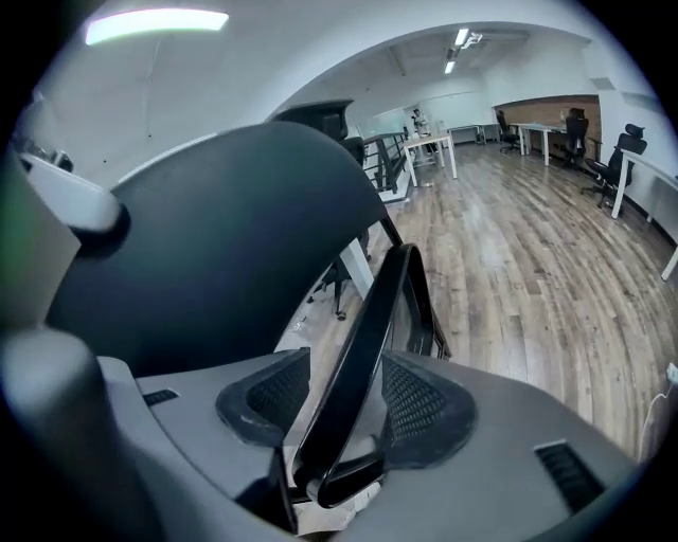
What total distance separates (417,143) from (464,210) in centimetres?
149.7

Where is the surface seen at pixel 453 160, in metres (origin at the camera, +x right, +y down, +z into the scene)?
(1.792, -1.785, 1.979)

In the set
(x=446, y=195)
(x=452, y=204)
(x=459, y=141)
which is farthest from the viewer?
(x=459, y=141)

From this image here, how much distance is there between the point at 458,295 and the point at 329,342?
90.5 cm

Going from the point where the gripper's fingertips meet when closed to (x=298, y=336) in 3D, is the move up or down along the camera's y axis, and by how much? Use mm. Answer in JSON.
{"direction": "down", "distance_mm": 488}

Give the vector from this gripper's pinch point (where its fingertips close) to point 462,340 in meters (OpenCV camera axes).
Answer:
(0.621, 0.310, 0.567)

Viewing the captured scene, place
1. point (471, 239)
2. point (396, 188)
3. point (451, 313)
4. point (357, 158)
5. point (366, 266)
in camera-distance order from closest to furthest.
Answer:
point (366, 266)
point (357, 158)
point (451, 313)
point (471, 239)
point (396, 188)

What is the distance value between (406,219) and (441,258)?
82.4 centimetres

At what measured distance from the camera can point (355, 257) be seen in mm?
456

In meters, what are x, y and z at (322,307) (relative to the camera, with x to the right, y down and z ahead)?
(-0.180, 0.325, 1.358)

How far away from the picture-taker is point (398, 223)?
176.3 cm

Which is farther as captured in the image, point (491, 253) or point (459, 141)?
point (459, 141)

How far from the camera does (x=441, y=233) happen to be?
1.336 m

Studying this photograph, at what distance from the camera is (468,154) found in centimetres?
312.9

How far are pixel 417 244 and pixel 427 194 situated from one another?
1287 mm

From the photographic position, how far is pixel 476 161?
2518 millimetres

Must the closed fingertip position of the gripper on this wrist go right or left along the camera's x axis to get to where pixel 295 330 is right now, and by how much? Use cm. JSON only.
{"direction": "left", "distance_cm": 40.6}

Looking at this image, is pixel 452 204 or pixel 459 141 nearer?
pixel 452 204

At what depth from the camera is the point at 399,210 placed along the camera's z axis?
2.028 metres

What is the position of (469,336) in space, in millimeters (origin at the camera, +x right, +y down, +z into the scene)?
(657, 344, 669)

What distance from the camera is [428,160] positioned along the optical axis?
3.647 metres

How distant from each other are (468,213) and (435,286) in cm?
107.0

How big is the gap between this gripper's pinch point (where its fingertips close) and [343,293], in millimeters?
1281

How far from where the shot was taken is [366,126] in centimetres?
520.8

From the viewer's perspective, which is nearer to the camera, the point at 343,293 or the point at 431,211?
the point at 343,293

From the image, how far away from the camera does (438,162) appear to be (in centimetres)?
327.3

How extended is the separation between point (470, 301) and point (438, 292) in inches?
8.27
